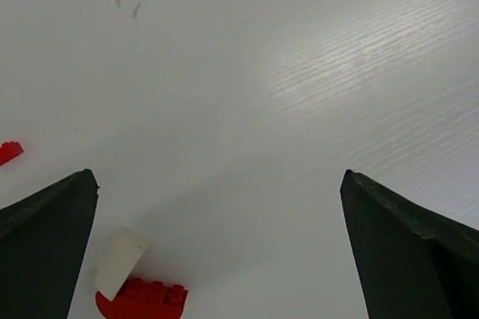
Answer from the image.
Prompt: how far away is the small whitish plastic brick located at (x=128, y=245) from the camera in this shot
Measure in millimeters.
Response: 308 millimeters

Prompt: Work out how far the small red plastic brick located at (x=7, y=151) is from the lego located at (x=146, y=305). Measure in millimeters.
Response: 151 millimeters

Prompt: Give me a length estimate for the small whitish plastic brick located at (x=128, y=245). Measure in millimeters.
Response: 50 millimeters

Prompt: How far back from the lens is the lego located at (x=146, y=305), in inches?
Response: 11.8 inches

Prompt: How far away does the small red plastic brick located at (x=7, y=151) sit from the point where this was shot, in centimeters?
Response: 31.4 centimeters

